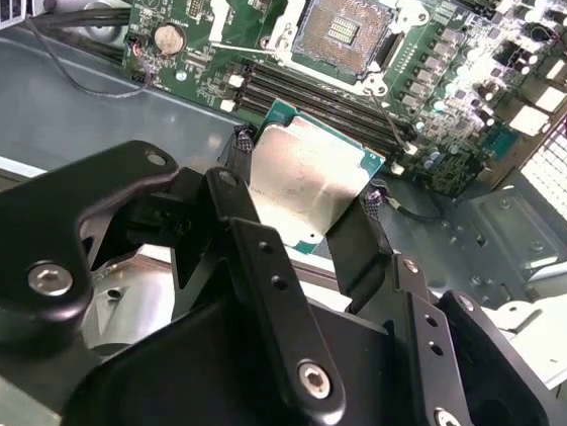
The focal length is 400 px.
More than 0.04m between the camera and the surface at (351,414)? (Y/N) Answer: Y.
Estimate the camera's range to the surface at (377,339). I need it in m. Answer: 0.093m.
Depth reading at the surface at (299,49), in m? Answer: 0.284m.
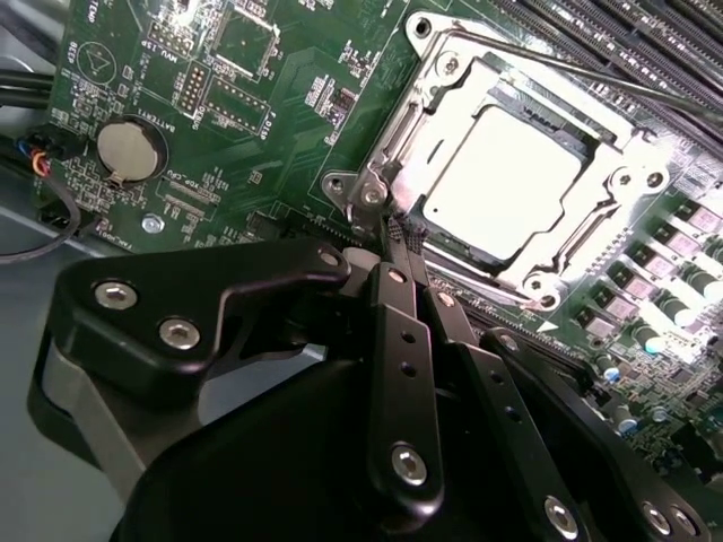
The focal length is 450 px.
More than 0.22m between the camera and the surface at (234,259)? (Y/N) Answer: N.
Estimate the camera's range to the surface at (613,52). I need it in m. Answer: 0.132m.
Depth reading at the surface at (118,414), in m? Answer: 0.067m.
